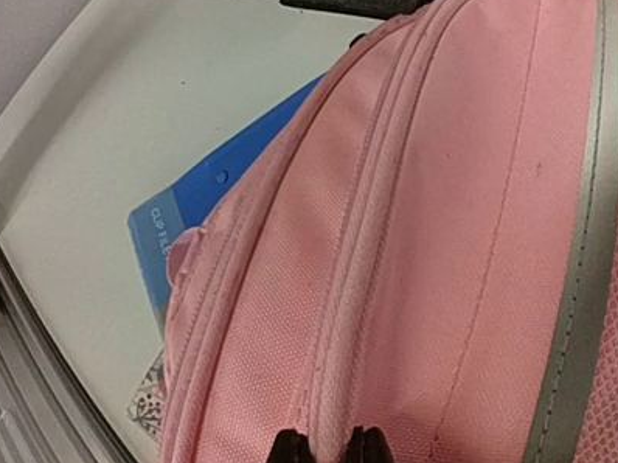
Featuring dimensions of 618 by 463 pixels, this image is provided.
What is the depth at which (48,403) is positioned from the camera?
1.158ft

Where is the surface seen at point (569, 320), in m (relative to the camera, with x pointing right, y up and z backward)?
(0.067, -0.024, -0.126)

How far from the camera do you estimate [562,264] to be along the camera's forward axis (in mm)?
131

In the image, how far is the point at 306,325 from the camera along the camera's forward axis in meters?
0.120

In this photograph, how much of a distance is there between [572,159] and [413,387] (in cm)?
7.7

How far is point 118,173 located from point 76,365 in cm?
16.0

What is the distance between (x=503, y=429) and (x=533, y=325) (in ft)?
0.090

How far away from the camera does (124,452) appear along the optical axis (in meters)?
0.319

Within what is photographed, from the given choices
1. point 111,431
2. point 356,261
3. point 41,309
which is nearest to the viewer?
point 356,261

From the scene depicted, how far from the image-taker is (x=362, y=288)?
0.107 m

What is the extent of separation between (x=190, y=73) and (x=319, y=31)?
0.120 metres

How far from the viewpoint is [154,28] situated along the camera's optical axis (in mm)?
492

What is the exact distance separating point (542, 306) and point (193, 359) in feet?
0.285

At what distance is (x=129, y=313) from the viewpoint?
1.194ft

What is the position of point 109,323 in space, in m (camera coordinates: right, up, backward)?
(-0.144, -0.069, -0.368)

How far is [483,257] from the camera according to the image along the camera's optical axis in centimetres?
13.2

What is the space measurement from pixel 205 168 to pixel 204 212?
0.112 feet

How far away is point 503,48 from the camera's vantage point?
0.145 m

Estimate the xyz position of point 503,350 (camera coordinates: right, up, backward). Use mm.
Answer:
(47, -30, -124)

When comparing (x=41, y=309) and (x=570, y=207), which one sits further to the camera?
(x=41, y=309)

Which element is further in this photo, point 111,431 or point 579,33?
point 111,431

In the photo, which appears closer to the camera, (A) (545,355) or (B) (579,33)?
(A) (545,355)

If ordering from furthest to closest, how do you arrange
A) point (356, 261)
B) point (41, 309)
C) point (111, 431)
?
1. point (41, 309)
2. point (111, 431)
3. point (356, 261)
